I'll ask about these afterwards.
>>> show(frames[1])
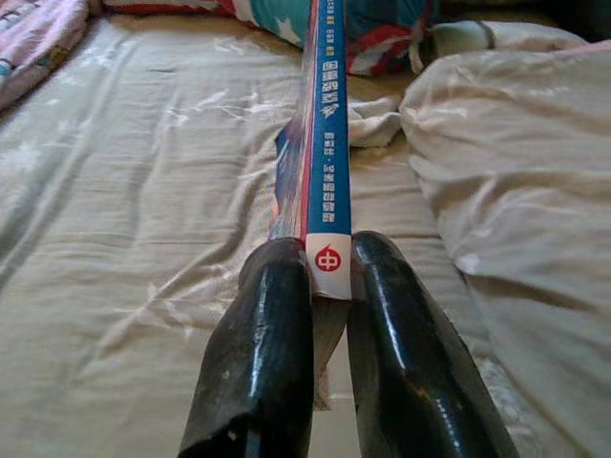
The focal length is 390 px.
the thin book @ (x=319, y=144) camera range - 11 cm.
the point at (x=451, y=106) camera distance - 47 cm.
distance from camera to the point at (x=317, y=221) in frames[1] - 9 cm.
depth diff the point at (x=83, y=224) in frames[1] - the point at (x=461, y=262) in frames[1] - 12 cm.
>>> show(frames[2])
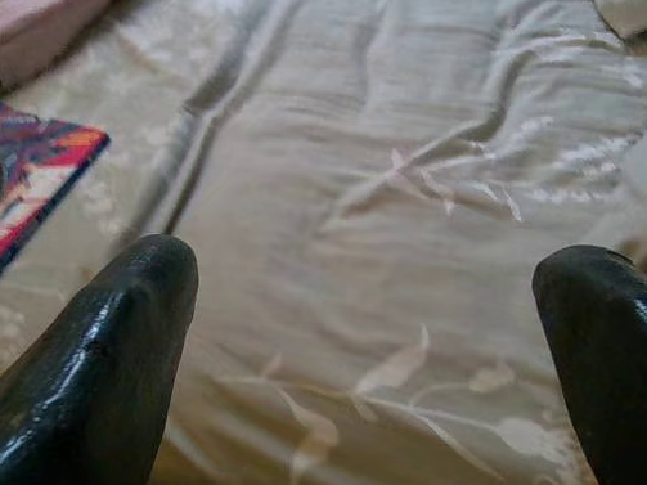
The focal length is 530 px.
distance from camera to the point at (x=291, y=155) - 49 cm.
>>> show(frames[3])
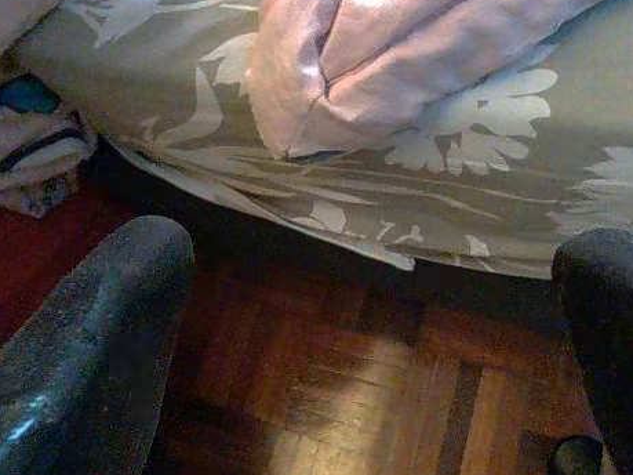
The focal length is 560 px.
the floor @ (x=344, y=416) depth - 63 cm.
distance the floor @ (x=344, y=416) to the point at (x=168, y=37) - 46 cm.
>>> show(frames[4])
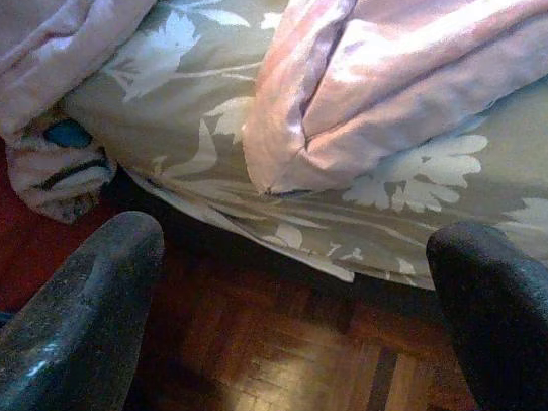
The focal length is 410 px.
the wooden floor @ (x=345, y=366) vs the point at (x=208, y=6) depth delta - 27 cm.
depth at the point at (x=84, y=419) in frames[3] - 6 cm.
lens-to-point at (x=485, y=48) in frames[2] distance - 58 cm.
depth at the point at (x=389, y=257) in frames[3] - 45 cm.
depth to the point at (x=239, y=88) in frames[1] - 69 cm.
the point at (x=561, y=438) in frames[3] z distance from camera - 57 cm.
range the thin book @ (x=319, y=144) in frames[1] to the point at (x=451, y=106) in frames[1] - 42 cm.
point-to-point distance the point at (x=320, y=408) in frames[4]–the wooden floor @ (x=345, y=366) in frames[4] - 7 cm.
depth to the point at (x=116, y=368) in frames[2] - 6 cm.
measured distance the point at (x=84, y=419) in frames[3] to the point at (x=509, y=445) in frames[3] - 60 cm.
